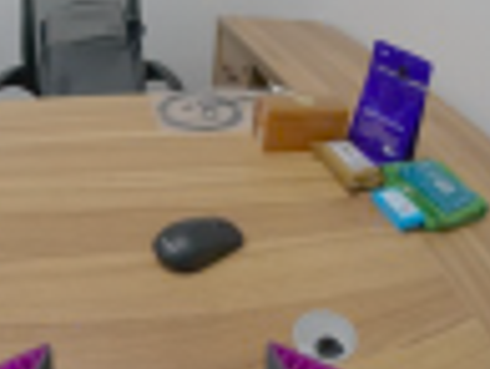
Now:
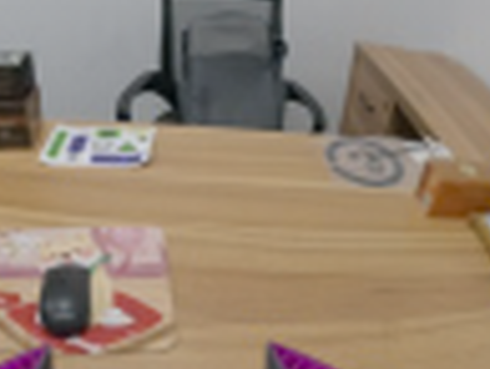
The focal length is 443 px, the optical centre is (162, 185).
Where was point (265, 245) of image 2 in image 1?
[78, 189]
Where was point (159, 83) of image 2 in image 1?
[22, 77]
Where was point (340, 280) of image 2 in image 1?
[154, 213]
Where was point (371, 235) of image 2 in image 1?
[195, 172]
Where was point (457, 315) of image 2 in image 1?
[293, 238]
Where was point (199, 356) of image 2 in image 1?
out of view
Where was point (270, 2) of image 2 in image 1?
out of view
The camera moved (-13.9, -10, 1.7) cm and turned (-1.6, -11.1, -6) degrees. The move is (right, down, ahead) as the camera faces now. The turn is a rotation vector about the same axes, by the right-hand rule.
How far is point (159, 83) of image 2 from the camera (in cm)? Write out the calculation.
In image 1: (22, 77)
Lens distortion: too large to triangulate
Depth by eye ~ 148.0 cm
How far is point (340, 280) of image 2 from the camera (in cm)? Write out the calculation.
In image 1: (154, 213)
Lens distortion: too large to triangulate
Depth by eye ~ 54.1 cm
